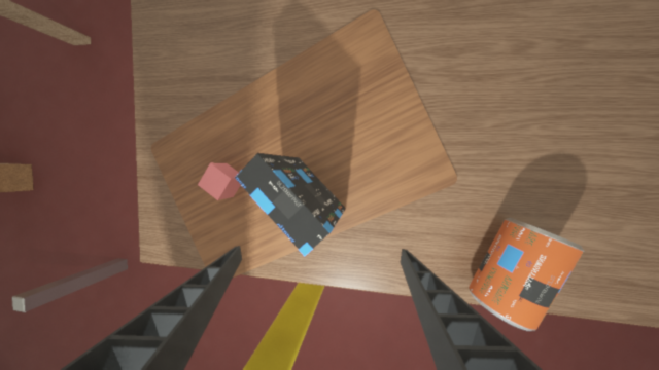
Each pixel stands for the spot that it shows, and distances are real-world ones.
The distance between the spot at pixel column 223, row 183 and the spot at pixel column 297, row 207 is 0.172 m.
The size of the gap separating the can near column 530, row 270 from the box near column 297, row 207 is 0.188 m.
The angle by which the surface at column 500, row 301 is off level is 36 deg.
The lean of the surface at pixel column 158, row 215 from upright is 90 deg.
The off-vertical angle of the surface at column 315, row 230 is 90 deg.
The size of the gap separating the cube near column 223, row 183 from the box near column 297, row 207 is 0.065 m.
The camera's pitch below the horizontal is 79 deg.
